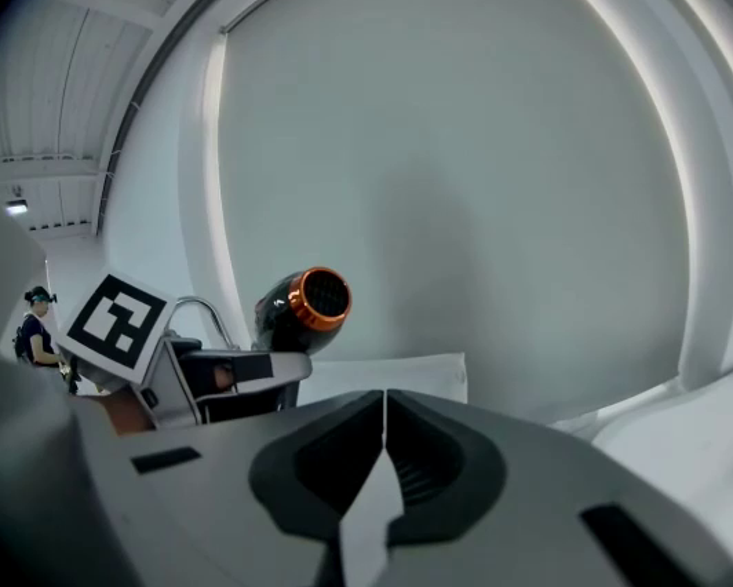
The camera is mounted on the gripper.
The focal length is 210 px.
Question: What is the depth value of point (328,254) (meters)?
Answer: about 0.544 meters

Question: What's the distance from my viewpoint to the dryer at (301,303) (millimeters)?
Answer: about 161 millimeters

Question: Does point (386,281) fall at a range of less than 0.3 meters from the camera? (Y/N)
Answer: N

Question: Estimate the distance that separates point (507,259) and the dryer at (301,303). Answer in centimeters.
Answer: about 43.3 centimeters

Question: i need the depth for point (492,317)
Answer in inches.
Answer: about 16.9 inches

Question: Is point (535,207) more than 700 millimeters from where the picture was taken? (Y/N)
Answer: N

